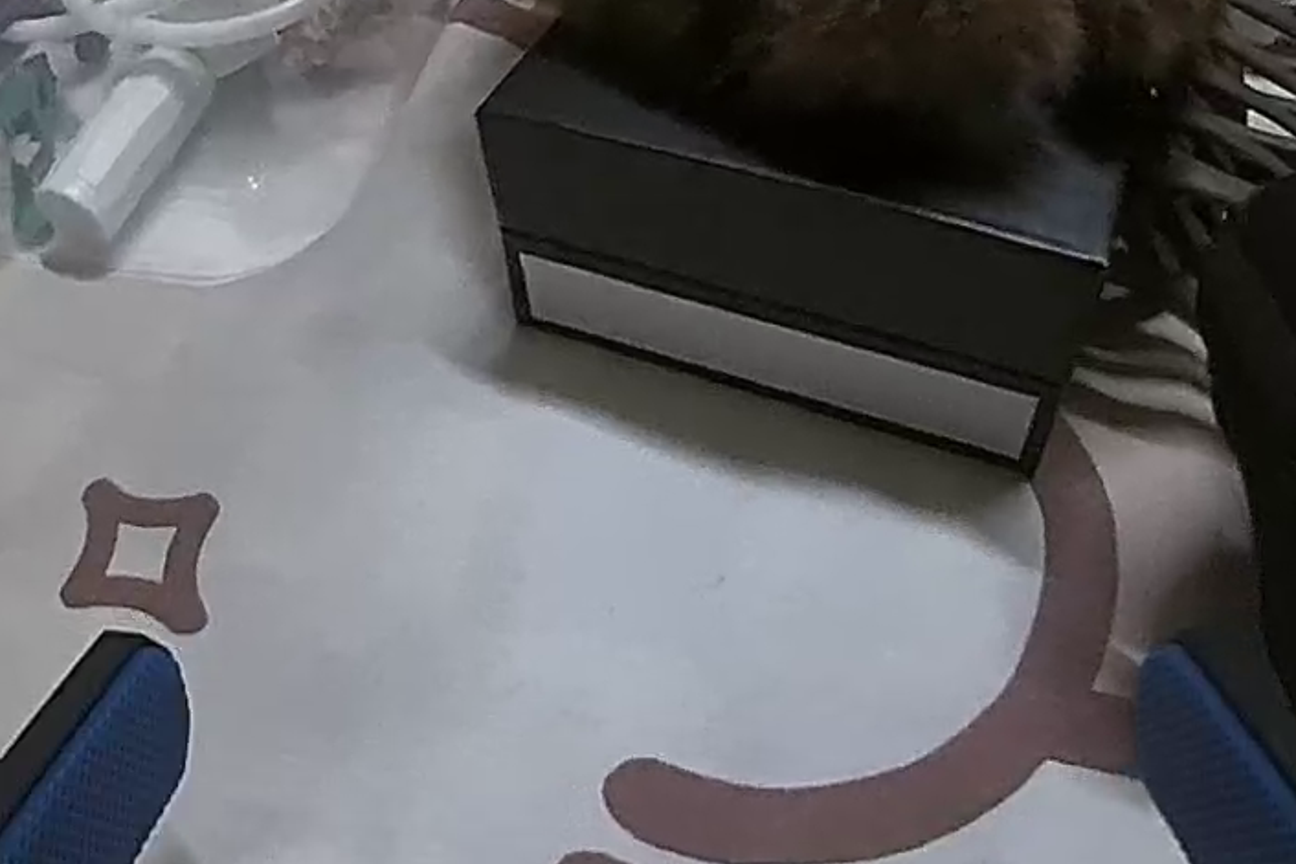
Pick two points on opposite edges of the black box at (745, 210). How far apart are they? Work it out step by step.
Real size ≈ 9.6 cm
Opposite edges: (480, 131), (1094, 315)
Apparent size = √((1094 − 480)² + (315 − 131)²) = 641 px
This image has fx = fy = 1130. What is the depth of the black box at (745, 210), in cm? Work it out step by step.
Depth = focal length × real size ÷ apparent size = 1130 × 9.6 ÷ 641 = 16.9 cm
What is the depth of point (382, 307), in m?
0.200
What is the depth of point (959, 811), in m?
0.138
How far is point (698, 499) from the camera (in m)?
0.173
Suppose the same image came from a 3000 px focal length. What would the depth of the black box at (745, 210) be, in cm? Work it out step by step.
Depth = focal length × real size ÷ apparent size = 3000 × 9.6 ÷ 641 = 44.9 cm
